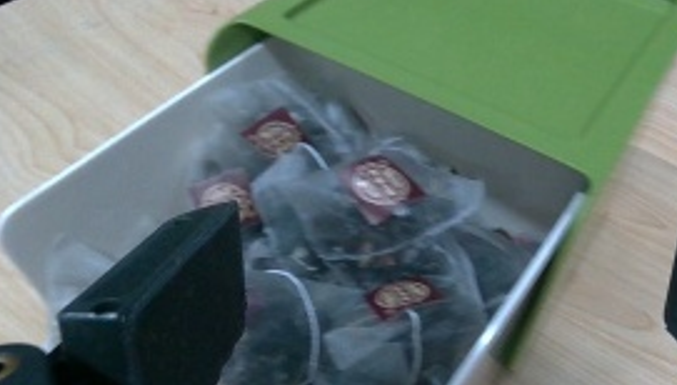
Is distance camera to the tea bags at x=373, y=241 smaller than 21 centimetres?
Yes.
Tell me: the point at x=176, y=18 or the green lid at x=473, y=23, which is nearer the camera?
The green lid at x=473, y=23.
What's the camera's distance to the point at x=268, y=1 in centimeters? Roughly is fine. Spell it out.
Twenty-one centimetres.
How far off is the point at x=66, y=341 from whoever took this picture in centimeters? Roughly is fine. Spell it out.
Six centimetres.
How much distance separates the camera from the point at x=613, y=73 in centimeters? Roughly is fine. Spell it out.
Eighteen centimetres.
